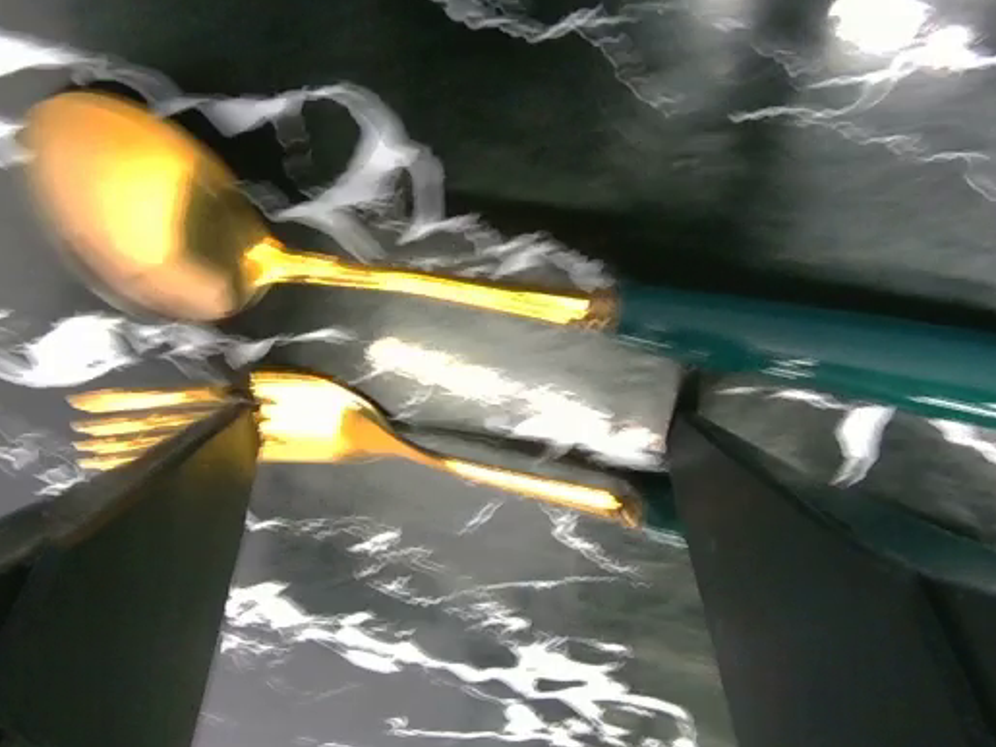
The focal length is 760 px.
* **the green handle at <962, 374> lateral side:** Right
* **camera depth of the green handle at <962, 374>:** 12.3 cm
